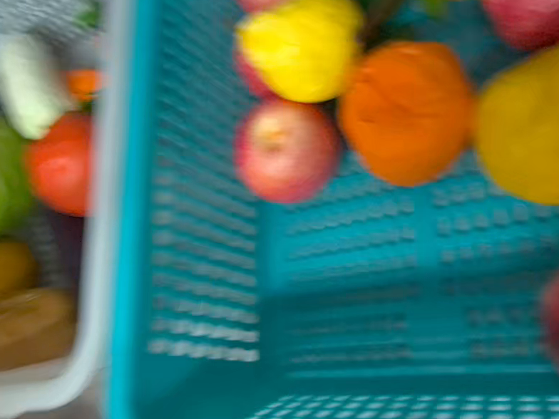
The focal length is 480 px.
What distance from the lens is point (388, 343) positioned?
0.262m

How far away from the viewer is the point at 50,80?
0.390 m

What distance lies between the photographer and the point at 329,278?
287 mm

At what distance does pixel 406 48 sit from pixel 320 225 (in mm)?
104

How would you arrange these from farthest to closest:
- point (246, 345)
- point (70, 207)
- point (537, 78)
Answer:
point (70, 207), point (246, 345), point (537, 78)

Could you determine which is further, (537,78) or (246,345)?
(246,345)

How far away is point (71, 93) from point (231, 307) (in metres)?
0.240

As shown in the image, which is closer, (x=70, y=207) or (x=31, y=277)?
(x=70, y=207)

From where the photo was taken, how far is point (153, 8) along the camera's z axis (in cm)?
27.9

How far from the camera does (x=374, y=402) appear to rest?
8.84 inches

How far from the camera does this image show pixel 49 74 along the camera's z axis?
392mm

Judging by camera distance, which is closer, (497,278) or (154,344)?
(154,344)

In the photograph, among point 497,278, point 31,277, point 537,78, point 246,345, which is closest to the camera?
point 537,78

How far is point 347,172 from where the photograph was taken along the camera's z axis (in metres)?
0.303

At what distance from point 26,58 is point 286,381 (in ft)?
1.067

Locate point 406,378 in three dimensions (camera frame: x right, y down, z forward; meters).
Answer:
(0.064, 0.083, 0.251)

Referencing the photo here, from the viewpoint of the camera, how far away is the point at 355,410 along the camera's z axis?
0.716 ft

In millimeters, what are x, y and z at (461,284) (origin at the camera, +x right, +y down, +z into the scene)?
(93, 38, 258)

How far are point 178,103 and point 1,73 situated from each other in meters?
0.213

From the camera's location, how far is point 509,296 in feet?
0.812

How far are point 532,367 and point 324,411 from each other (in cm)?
10.0

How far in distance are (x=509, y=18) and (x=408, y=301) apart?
139 mm

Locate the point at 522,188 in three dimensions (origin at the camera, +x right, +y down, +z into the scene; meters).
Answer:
(0.108, -0.008, 0.231)
